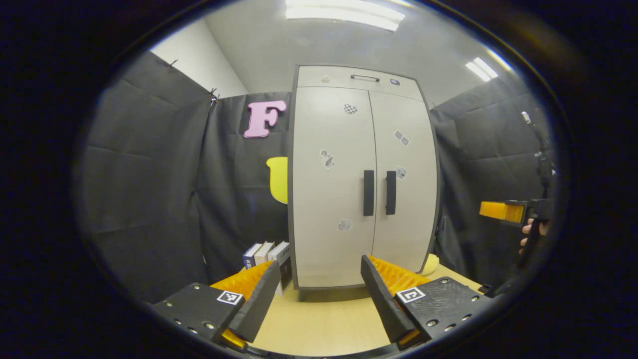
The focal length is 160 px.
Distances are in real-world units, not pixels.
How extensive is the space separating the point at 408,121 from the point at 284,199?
788mm

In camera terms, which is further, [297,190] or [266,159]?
[266,159]

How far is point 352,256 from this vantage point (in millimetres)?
481

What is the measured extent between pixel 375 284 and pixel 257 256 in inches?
21.37

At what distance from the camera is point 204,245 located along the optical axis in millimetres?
785

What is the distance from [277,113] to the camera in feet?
3.301

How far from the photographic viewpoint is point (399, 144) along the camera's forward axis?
1.601 ft

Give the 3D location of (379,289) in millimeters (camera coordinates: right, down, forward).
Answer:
(44, 88, 84)

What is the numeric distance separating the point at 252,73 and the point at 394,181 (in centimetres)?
275.6

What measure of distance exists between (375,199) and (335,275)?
33.9cm

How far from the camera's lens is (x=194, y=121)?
2.502ft

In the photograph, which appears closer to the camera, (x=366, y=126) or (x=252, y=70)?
(x=366, y=126)

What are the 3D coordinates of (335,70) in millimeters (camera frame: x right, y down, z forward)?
(67, -508, 487)

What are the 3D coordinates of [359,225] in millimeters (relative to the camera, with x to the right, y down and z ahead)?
(132, 156, 482)

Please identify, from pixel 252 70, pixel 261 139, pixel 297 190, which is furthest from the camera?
pixel 252 70

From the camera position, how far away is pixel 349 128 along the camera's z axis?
487 millimetres

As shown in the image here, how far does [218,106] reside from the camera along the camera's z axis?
0.921 metres

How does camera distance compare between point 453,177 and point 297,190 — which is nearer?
point 297,190

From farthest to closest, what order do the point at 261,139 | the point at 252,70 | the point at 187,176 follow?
the point at 252,70 → the point at 261,139 → the point at 187,176

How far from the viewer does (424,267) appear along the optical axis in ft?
1.556

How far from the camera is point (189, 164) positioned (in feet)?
2.442

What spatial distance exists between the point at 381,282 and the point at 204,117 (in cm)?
132.1

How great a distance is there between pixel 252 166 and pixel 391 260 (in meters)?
0.933
